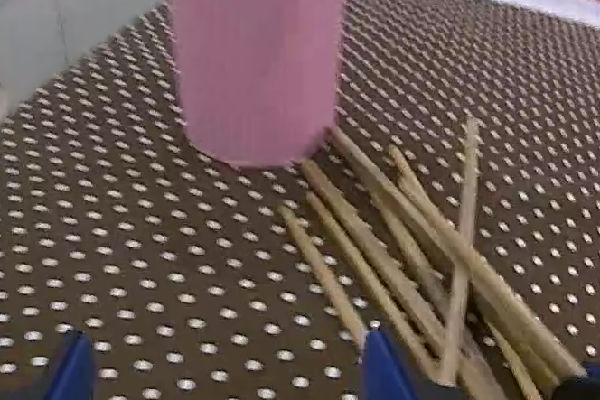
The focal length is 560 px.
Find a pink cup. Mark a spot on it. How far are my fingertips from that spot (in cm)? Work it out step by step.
Where the fingertips would meet: at (224, 344), depth ≈ 13.1 cm
Pink cup: at (254, 8), depth ≈ 21.3 cm
Forward = object depth - fingertip depth = 21.3 - 13.1 = 8.2 cm
Right of the fingertips ≈ 1.2 cm
Down from the fingertips ≈ -11.1 cm
Straight-line distance = sqrt(forward^2 + right^2 + down^2) = sqrt(8.2^2 + 1.2^2 + (-11.1)^2) = 13.9 cm
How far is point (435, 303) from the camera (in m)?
0.195
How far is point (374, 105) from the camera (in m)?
0.305
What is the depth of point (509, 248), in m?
0.214
